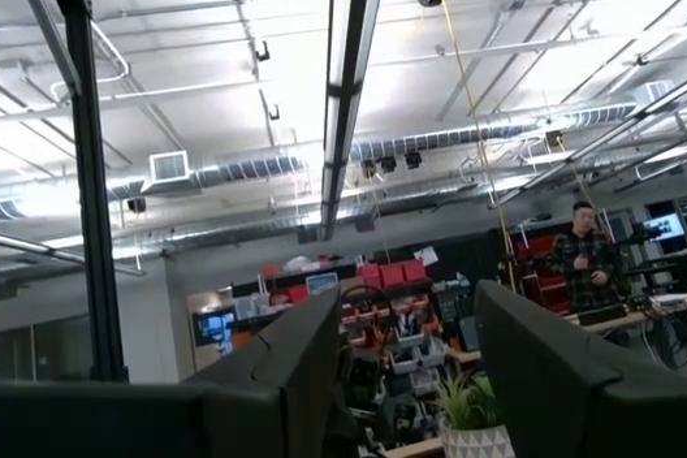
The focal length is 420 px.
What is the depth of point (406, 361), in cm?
230.0
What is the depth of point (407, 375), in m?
2.31
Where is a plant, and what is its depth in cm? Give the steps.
Location: (467, 404)
Opposite edges: (471, 376), (471, 430)
Size in the image = 430 - 376 = 54 px
True size: about 7.3 cm
Distance from the camera = focal length * true size / size in the image = 420 * 7.3 / 54 = 56.8 cm
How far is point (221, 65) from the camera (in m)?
3.04
